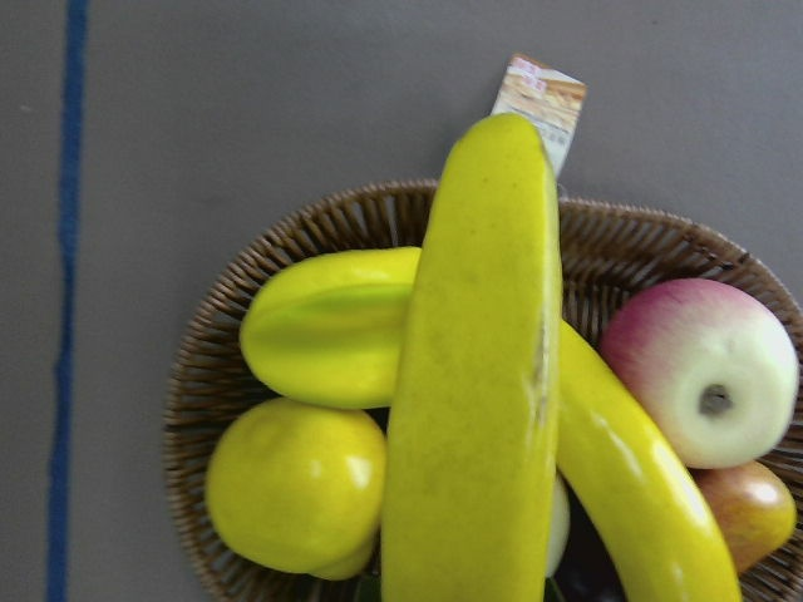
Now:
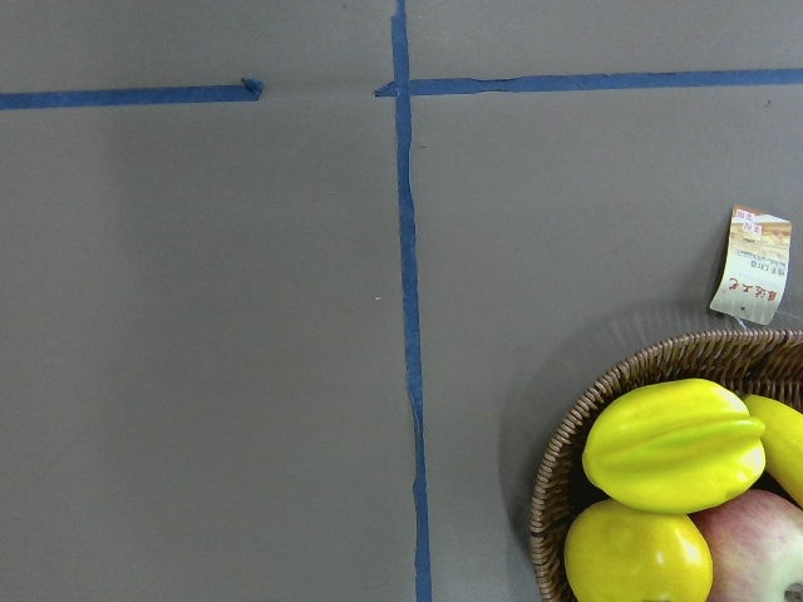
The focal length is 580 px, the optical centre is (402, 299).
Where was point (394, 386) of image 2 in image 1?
[39, 229]
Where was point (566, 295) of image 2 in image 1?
[285, 138]
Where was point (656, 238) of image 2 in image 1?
[411, 81]
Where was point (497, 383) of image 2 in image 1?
[181, 241]
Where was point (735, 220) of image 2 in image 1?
[513, 70]
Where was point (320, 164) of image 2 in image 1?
out of view
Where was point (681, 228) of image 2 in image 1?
[445, 72]
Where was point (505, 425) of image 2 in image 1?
[186, 298]
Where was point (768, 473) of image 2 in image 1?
hidden
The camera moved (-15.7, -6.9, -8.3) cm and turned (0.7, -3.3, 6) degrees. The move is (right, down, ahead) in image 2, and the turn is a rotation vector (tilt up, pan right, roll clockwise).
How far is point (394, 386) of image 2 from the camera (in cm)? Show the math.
Match in image 1: (39, 229)
Lens distortion: small
Corrected for the turn = (39, 229) rotated by (-0.7, 3.3, -6) degrees = (79, 274)
Parallax in x = 79 − 394 = -315 px
Pixels from centre = 79 − 402 = -323 px
Depth = (focal length × move right − pixels from centre × move ahead) ÷ parallax = (580 × (-15.7) − (-323) × (-8.3)) ÷ (-315) = (-9106 − 2680.9) ÷ (-315) = -11786.9 ÷ (-315) = 37.4 cm
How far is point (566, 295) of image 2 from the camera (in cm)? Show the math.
Match in image 1: (285, 138)
Lens distortion: small
Corrected for the turn = (285, 138) rotated by (-0.7, 3.3, -6) degrees = (304, 158)
Parallax in x = 304 − 566 = -262 px
Pixels from centre = 304 − 402 = -98 px
Depth = (focal length × move right − pixels from centre × move ahead) ÷ parallax = (580 × (-15.7) − (-98) × (-8.3)) ÷ (-262) = (-9106 − 813.4) ÷ (-262) = -9919.4 ÷ (-262) = 37.9 cm
